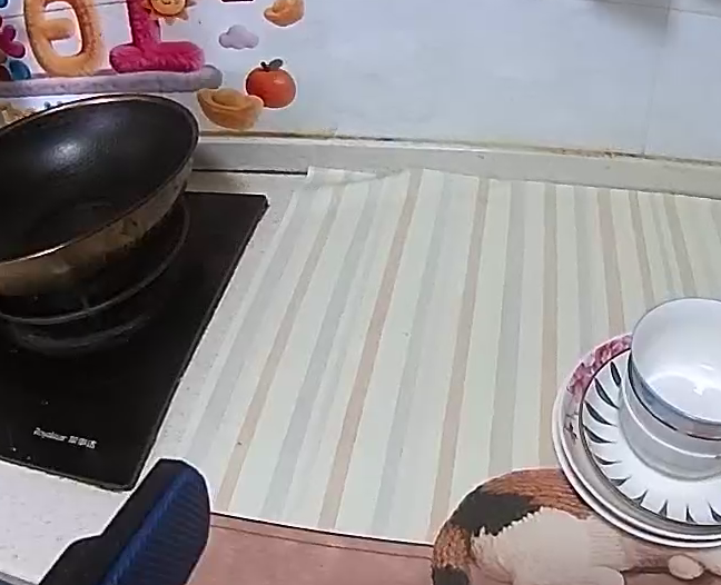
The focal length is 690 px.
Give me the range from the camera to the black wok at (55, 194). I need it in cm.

70.2 centimetres

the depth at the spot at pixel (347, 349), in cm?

61.4 centimetres

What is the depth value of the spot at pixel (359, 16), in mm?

695 millimetres

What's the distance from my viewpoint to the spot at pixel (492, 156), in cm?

77.3 centimetres

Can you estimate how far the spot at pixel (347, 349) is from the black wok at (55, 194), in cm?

37.7 centimetres

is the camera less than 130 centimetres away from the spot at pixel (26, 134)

Yes

